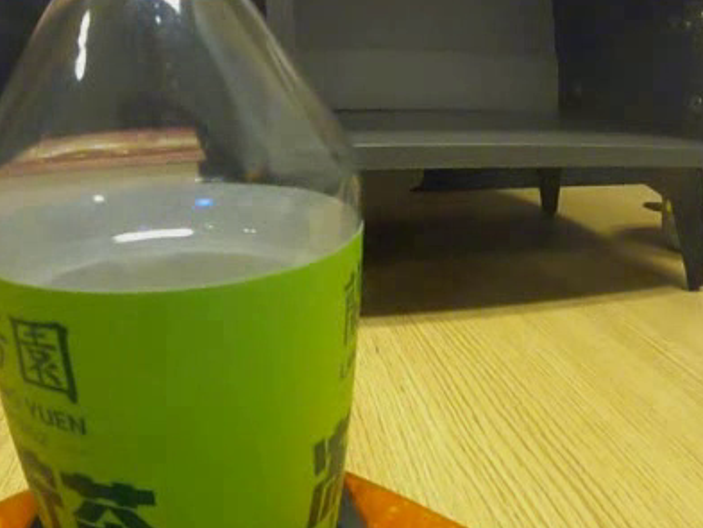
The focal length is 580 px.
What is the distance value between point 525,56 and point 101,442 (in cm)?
65.2

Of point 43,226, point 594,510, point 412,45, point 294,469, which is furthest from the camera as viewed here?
point 412,45

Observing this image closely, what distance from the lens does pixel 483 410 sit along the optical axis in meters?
0.294

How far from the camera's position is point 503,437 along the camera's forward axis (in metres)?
0.272

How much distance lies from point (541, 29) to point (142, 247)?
655mm

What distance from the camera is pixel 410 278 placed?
1.543 ft

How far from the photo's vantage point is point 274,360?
0.077 metres

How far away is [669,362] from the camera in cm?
33.7

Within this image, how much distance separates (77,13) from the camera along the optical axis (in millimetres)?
73

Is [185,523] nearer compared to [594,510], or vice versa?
[185,523]

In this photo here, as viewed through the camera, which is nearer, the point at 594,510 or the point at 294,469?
the point at 294,469

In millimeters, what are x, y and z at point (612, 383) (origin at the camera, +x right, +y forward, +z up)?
(163, 317, -81)

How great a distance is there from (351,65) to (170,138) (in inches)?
21.30

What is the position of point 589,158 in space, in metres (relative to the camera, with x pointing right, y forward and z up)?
(0.164, 0.356, 0.074)

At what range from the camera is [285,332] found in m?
0.077

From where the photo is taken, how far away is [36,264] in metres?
0.065
